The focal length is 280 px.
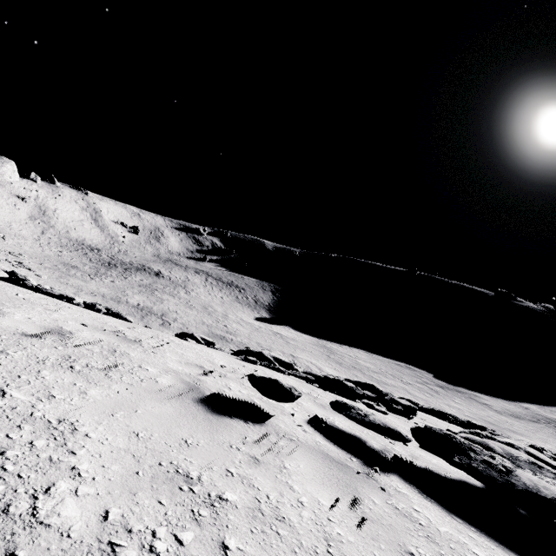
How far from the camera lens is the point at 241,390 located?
416 cm

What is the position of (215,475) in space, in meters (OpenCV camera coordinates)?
(-0.44, 1.39, 1.96)

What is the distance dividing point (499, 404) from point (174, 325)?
47.4m

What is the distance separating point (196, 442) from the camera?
2303 mm

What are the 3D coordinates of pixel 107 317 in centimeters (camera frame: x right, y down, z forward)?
(-379, 88, 617)

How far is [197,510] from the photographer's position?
1.59 meters

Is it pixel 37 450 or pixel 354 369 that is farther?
pixel 354 369

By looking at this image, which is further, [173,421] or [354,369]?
[354,369]

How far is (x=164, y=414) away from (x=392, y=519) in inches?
83.3

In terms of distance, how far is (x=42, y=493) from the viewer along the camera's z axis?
137 centimetres

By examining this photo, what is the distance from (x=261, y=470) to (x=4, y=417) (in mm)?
1812

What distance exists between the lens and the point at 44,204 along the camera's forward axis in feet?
242

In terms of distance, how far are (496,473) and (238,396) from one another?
10.4ft

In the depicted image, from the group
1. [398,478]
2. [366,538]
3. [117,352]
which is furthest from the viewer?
[117,352]

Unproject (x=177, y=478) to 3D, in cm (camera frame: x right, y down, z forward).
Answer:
(-65, 130, 180)

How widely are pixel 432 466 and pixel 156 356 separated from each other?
441 cm

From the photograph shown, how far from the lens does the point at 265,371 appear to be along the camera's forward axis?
6188 millimetres

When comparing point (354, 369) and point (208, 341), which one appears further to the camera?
point (354, 369)

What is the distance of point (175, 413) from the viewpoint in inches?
106

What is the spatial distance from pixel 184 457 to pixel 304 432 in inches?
70.8

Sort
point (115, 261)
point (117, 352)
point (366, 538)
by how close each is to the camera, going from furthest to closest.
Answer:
1. point (115, 261)
2. point (117, 352)
3. point (366, 538)

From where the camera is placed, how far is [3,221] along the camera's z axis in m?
57.2

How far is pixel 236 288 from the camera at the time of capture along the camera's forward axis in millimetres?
78250
